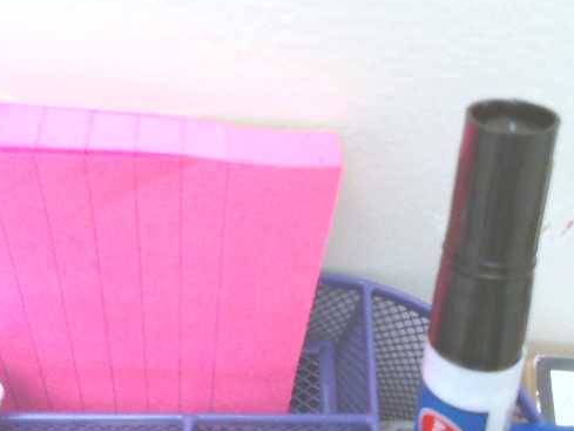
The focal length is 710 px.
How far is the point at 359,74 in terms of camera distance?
0.421 feet

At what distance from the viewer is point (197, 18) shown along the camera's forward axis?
0.384 feet

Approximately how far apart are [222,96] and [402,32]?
3.4cm

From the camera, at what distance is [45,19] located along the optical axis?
0.382ft

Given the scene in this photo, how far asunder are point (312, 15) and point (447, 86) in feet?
0.10

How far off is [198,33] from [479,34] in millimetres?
48

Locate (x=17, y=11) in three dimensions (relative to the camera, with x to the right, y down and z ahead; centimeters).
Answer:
(-4.4, -3.3, 11.5)

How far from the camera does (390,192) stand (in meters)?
0.16

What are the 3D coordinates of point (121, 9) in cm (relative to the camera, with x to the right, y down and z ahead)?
(-2.7, -3.4, 11.6)

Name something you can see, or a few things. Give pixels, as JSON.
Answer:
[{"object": "holder", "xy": [353, 343]}]

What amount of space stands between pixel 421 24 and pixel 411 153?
0.03m

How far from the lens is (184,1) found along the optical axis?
0.12 m

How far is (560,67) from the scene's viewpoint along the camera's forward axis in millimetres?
130

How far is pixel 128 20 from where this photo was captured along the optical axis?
0.384ft

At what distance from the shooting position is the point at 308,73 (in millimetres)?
127
